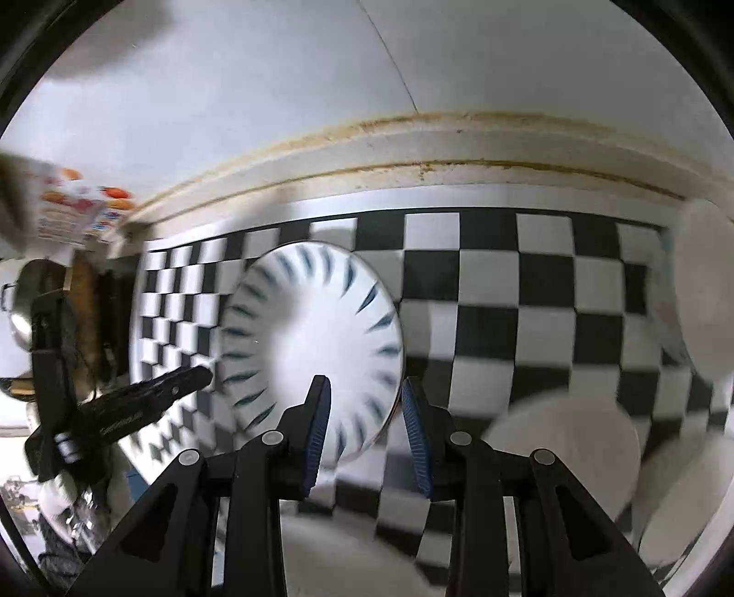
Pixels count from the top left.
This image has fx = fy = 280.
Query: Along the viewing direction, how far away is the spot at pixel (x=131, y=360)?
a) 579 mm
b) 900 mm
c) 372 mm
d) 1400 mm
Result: c
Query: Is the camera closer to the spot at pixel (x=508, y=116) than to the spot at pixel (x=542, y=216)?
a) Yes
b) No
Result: a
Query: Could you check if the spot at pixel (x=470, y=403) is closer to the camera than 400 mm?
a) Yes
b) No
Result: a
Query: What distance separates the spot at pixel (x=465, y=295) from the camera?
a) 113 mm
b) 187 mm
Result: b
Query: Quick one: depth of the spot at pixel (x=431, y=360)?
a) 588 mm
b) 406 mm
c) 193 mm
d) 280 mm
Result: c
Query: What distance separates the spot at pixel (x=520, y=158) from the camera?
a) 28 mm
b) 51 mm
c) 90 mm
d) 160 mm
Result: d
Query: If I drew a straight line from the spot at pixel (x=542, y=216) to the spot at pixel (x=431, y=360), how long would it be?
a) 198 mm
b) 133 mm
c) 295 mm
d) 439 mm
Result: b
